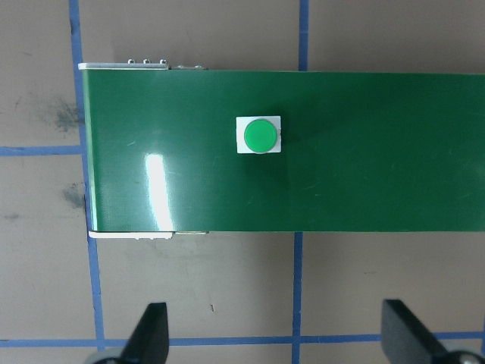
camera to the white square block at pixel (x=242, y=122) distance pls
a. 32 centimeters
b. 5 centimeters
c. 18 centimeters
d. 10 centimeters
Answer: a.
